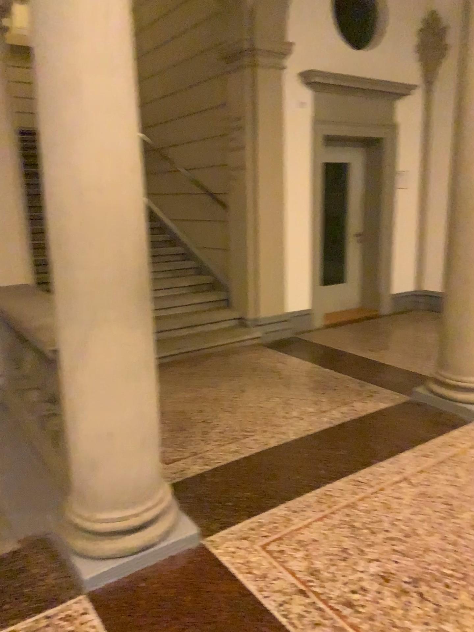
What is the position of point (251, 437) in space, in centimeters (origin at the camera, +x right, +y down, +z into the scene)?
(10, 82, 335)

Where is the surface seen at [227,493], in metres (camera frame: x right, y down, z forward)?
(-0.05, 0.95, 2.69)

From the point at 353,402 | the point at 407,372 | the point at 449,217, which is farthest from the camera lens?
the point at 407,372

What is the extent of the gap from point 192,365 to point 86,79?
3250 mm

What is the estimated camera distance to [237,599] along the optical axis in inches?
77.9

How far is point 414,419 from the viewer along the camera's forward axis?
352cm

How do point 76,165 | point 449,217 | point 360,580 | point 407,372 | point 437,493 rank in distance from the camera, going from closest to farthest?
point 76,165
point 360,580
point 437,493
point 449,217
point 407,372

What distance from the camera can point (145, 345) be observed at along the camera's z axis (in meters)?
2.17

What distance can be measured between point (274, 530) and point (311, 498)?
12.8 inches

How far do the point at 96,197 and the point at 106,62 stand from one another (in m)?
0.48

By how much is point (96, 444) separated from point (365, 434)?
1.86m

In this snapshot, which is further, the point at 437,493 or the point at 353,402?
the point at 353,402

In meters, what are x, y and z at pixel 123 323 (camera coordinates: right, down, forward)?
(-0.45, 0.06, 2.07)

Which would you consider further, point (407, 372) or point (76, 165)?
point (407, 372)

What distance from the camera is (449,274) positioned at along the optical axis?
3643mm

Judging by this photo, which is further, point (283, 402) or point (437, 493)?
point (283, 402)

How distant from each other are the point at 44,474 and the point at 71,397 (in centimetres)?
108

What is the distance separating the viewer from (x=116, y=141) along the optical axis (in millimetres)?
1953

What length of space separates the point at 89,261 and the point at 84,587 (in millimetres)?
1288

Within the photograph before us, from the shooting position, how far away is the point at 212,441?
3.29 metres

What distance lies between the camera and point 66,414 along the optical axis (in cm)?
210

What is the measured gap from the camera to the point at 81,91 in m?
1.85

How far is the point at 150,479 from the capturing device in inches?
88.9
